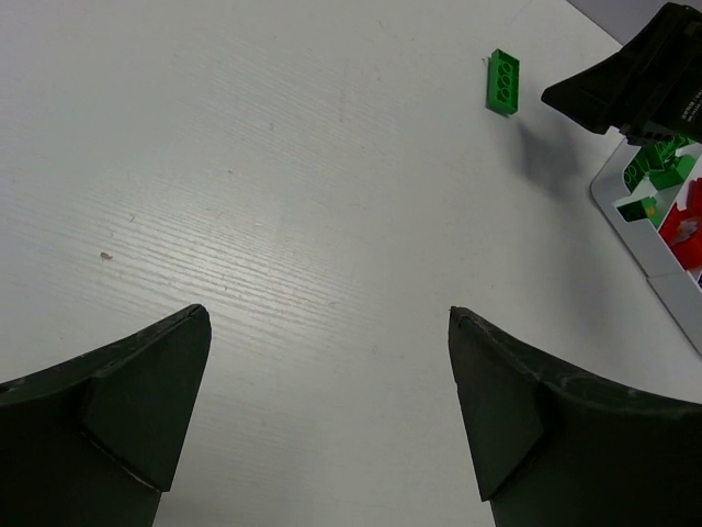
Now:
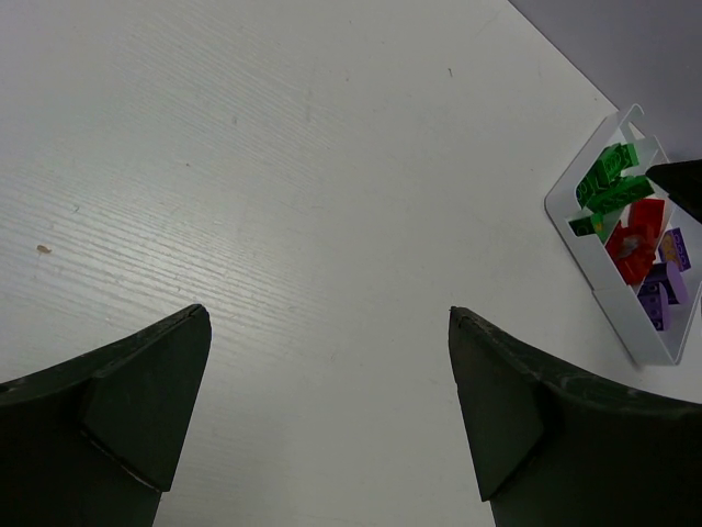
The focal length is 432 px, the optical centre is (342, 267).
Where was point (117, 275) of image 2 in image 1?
[170, 277]
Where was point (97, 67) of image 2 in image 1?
[145, 87]
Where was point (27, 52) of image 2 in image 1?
[86, 80]
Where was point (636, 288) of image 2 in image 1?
[696, 273]
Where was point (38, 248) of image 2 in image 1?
[101, 255]
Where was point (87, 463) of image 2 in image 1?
on the gripper
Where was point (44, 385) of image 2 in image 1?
on the gripper
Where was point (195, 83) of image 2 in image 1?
[234, 95]
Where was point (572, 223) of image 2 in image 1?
[620, 208]
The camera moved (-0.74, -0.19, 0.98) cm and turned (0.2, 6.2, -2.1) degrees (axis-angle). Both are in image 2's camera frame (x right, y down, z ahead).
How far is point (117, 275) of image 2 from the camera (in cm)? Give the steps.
Match in image 1: (170, 277)
Lens distortion: small
With the camera's turn undone = (170, 277) rotated by (-0.2, -6.2, 2.1) degrees = (113, 272)
Shift in x = 113 − 117 = -4 px, too small to triangulate
Depth by eye ≈ 26.0 cm
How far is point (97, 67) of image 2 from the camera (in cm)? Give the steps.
Match in image 1: (145, 87)
Lens distortion: small
With the camera's turn undone = (145, 87) rotated by (-0.2, -6.2, 2.1) degrees = (93, 70)
Shift in x = 93 − 97 = -4 px, too small to triangulate
Depth by eye ≈ 27.3 cm
